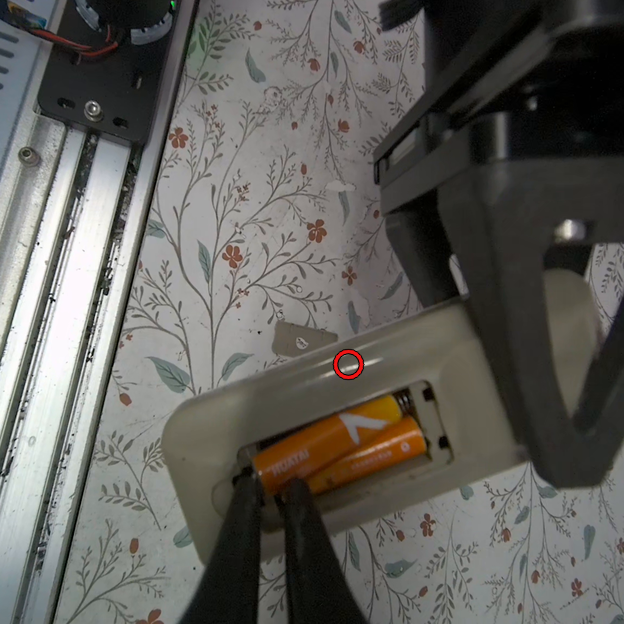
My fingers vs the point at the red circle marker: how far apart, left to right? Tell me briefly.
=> 0.022 m right, approximately.
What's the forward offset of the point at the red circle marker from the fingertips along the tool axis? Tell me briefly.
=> Approximately 0.020 m.
